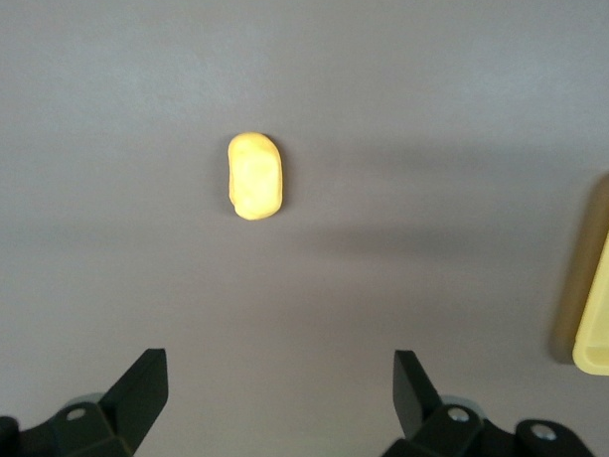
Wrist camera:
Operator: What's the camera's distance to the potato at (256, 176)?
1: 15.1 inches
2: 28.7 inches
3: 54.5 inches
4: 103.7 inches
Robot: 1
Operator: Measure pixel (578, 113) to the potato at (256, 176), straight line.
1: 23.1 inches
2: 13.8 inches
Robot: 2
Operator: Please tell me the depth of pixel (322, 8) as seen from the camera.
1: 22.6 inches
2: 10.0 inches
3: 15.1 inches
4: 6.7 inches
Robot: 3
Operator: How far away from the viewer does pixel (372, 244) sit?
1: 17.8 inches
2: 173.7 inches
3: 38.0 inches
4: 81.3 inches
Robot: 1
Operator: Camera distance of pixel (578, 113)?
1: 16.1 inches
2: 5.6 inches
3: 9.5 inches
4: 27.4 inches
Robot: 1
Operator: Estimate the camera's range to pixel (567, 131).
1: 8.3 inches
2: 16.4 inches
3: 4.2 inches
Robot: 2
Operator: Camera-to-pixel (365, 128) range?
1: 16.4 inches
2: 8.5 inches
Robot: 1
